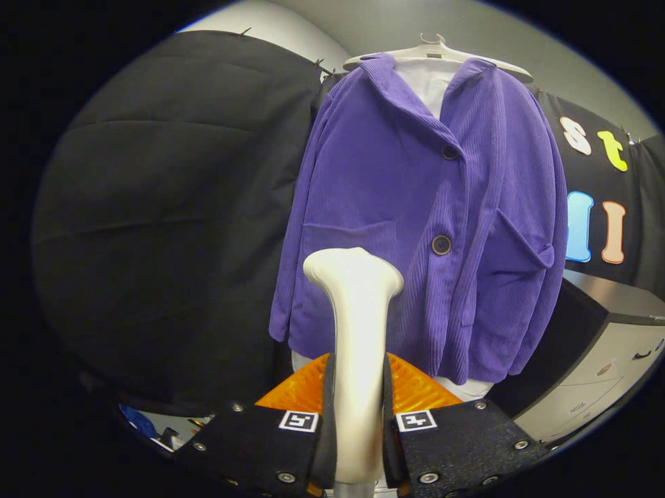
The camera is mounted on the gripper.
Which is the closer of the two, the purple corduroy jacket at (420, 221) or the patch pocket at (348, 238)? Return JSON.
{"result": "purple corduroy jacket"}
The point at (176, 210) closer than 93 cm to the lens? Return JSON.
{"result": true}
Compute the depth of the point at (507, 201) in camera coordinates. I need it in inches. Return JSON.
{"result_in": 7.5}
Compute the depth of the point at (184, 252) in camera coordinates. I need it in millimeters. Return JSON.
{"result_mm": 598}
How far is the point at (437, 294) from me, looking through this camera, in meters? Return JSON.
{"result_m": 0.193}
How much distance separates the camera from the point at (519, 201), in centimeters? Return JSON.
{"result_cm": 18.6}
